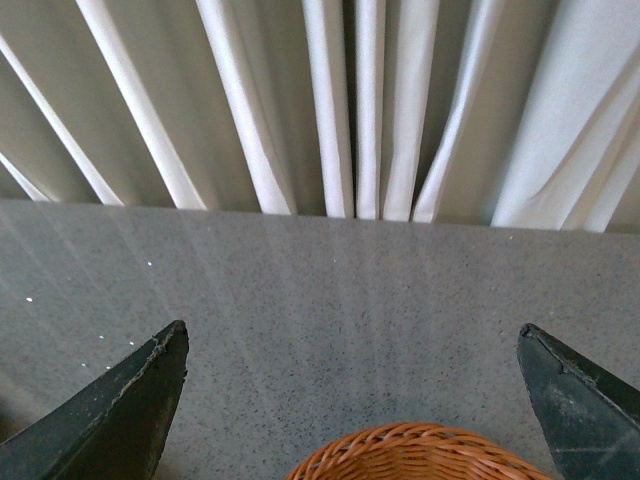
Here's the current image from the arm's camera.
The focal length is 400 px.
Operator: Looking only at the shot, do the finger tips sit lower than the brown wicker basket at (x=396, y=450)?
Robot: No
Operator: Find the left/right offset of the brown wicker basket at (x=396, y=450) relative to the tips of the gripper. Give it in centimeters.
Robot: Right by 4.4 centimeters
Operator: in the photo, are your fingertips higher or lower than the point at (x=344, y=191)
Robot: Lower
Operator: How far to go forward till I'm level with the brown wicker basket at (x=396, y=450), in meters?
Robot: 0.087 meters
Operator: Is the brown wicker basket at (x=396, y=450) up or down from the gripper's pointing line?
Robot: Down
